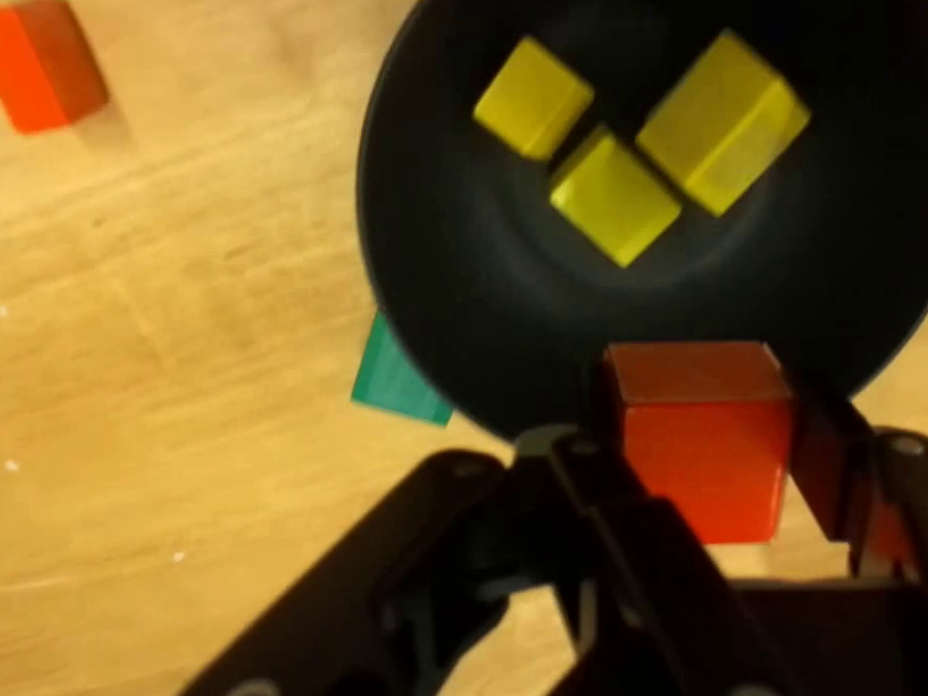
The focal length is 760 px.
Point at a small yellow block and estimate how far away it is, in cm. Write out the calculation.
Position in the image: (533, 99)
Edge pixels: (503, 141), (561, 65)
Apparent size = sqrt((561 - 503)^2 + (141 - 65)^2) = 96 px
Actual size: about 2.8 cm
Depth = focal length * actual size / apparent size = 760 * 2.8 / 96 = 22.2 cm
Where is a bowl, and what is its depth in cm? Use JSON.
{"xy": [486, 292], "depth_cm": 26.8}
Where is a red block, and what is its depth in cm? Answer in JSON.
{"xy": [710, 473], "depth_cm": 15.3}
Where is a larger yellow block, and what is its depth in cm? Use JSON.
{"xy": [720, 126], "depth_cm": 22.7}
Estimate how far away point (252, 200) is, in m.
0.268
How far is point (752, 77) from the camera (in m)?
0.221
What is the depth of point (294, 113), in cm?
25.5
